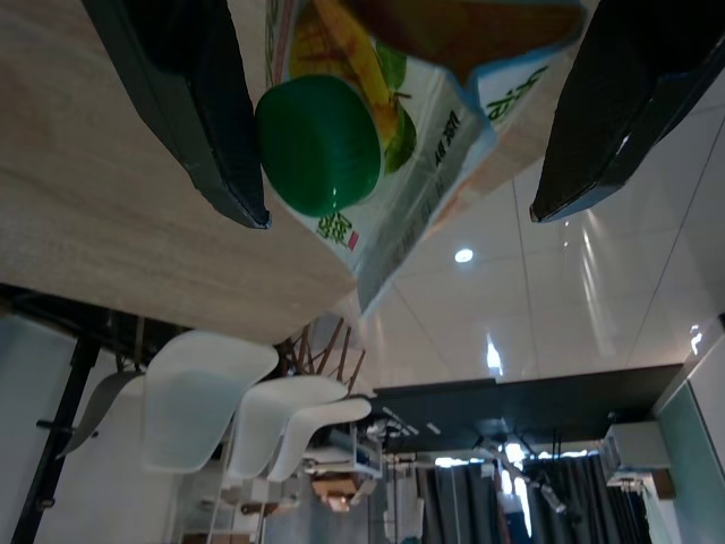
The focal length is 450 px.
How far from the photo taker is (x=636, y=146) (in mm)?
77

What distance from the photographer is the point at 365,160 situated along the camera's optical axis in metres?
0.094

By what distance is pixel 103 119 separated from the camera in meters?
0.365

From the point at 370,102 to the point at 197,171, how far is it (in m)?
0.036

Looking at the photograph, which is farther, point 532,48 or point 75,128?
point 75,128

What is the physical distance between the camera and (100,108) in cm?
35.6

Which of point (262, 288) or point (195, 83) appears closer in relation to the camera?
point (195, 83)

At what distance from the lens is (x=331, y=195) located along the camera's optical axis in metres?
0.092

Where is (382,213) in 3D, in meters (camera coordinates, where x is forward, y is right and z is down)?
(0.113, 0.005, -0.017)

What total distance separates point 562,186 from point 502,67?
1.45 inches

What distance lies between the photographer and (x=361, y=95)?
8.9 centimetres

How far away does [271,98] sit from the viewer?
0.087 meters

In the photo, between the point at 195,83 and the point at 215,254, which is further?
the point at 215,254

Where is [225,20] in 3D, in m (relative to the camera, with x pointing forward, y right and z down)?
(0.071, -0.022, -0.041)

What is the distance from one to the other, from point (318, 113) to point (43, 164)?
0.438 metres

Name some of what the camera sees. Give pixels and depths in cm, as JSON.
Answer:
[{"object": "green cap", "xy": [320, 145], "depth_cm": 8.7}]

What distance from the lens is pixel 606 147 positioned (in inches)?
3.10
